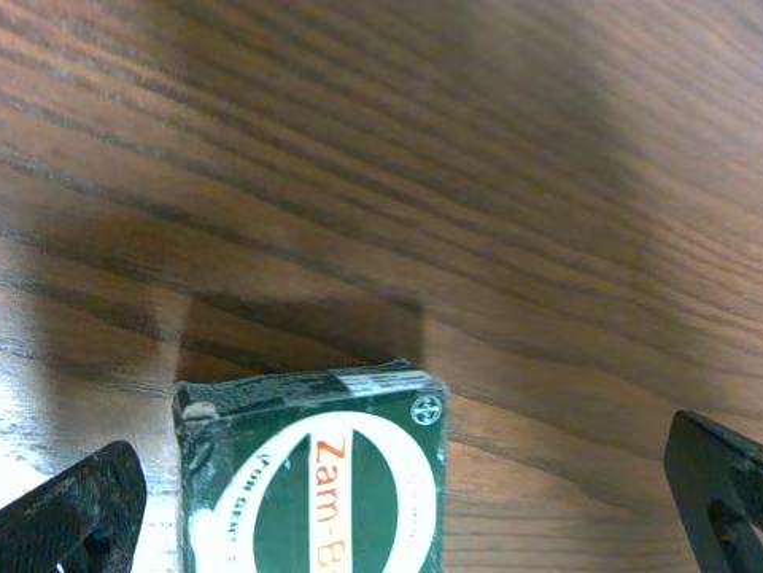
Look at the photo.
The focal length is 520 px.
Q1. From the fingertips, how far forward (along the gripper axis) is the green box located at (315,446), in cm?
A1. 1.1 cm

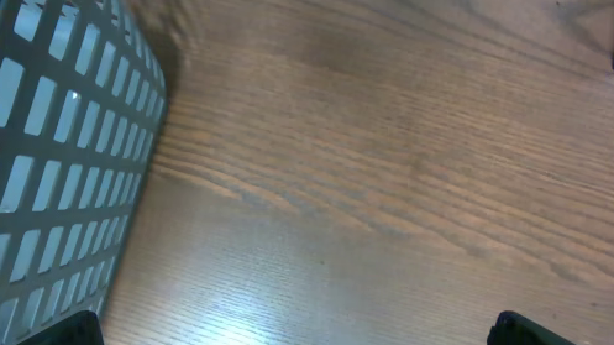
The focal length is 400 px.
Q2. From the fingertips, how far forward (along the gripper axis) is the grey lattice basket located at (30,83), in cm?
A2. 10.3 cm

